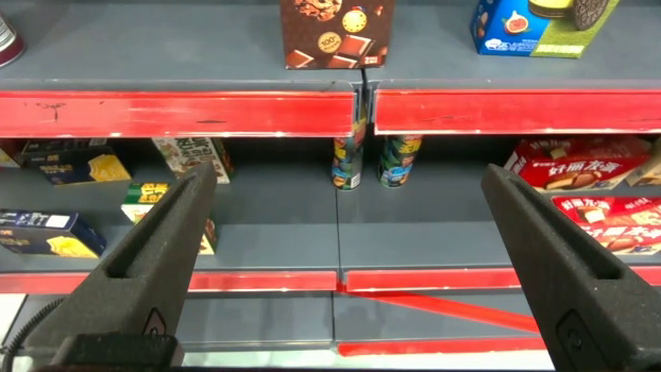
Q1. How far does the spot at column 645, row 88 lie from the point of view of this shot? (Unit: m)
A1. ~0.313 m

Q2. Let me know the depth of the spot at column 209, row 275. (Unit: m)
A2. ~0.607 m

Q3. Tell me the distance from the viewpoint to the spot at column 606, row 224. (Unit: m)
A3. ~0.576 m

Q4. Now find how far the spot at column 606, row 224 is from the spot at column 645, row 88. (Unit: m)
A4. ~0.349 m

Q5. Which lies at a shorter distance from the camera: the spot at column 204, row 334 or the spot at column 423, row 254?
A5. the spot at column 423, row 254

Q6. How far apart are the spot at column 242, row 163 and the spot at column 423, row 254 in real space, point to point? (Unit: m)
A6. ~0.412 m

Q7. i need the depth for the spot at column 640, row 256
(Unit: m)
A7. ~0.653 m

